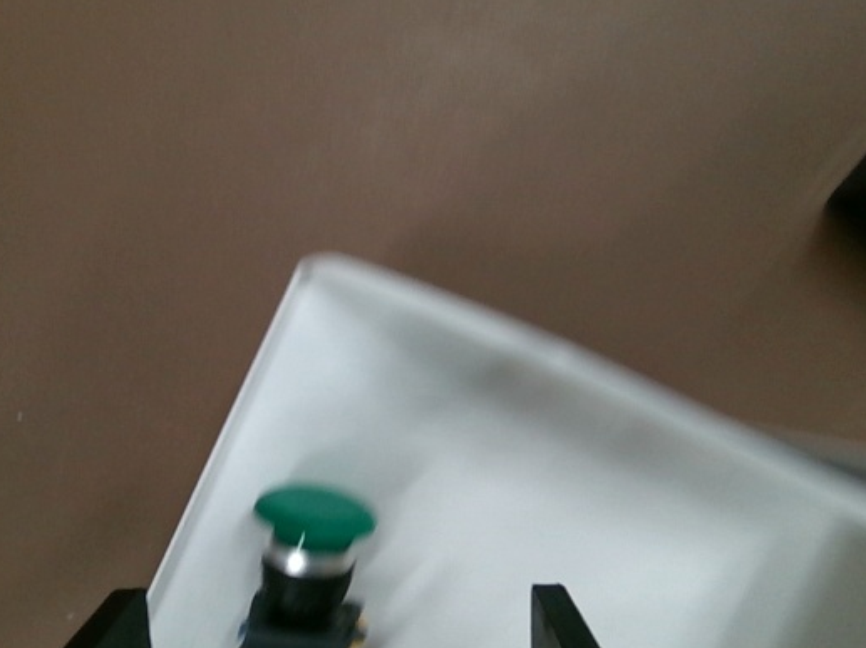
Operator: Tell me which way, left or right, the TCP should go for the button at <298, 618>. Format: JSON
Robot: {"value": "left"}
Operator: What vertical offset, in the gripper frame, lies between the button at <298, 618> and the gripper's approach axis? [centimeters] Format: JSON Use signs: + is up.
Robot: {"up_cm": -5.6}
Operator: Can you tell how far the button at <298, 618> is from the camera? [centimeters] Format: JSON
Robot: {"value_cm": 26.3}
